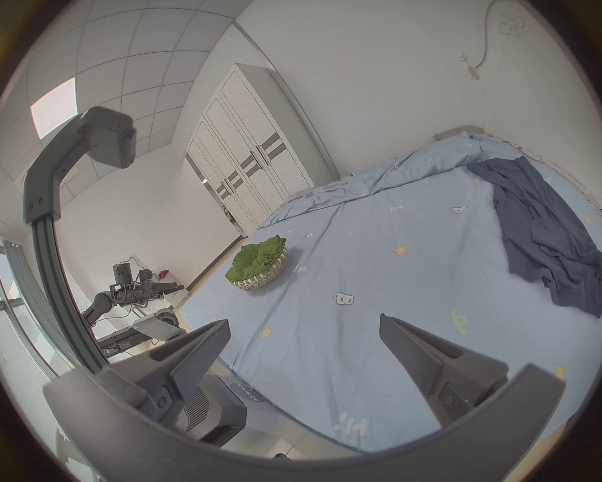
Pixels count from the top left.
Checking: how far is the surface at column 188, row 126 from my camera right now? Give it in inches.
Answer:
93.5 inches.
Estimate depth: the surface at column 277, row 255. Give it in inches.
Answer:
23.2 inches.
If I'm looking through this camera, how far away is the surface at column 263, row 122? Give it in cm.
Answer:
132.6 centimeters.
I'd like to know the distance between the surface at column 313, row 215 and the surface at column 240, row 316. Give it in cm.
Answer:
69.1 centimeters.
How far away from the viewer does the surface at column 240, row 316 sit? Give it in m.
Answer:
0.522 meters.
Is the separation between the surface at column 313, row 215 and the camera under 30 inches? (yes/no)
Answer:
No.
